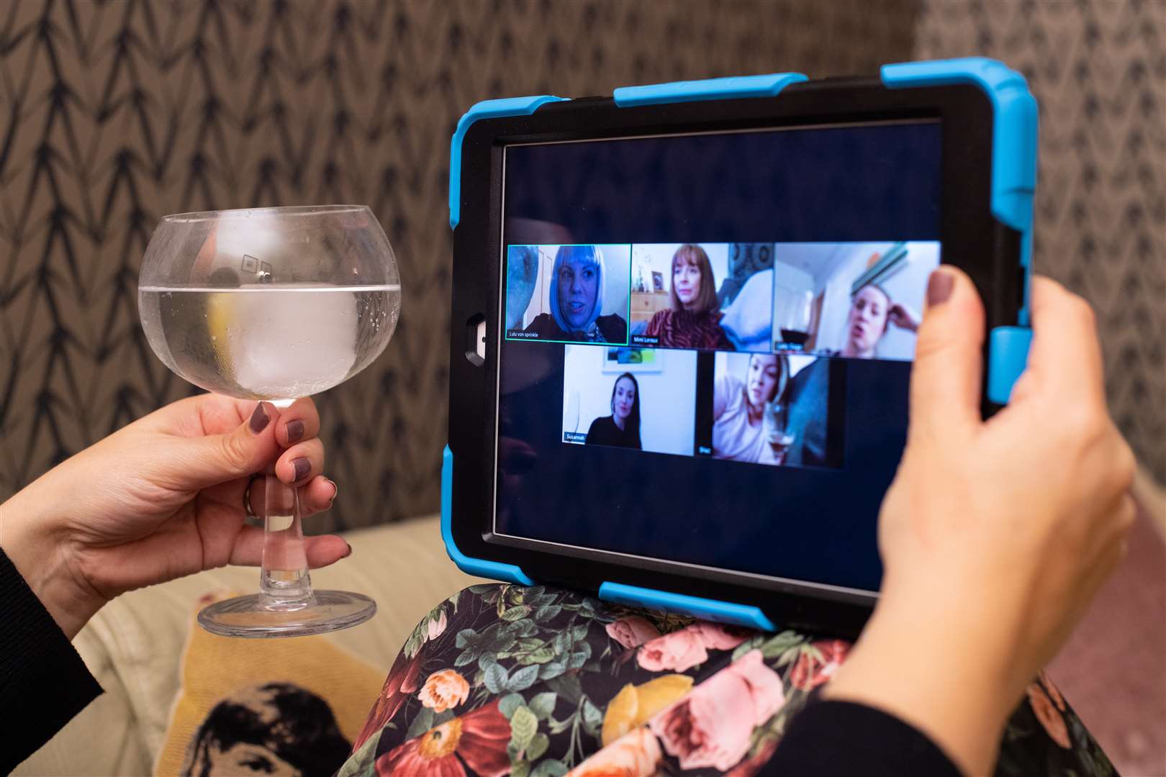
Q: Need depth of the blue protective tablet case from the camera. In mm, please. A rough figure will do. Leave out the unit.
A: 630
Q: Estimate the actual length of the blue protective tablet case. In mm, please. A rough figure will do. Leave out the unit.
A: 290
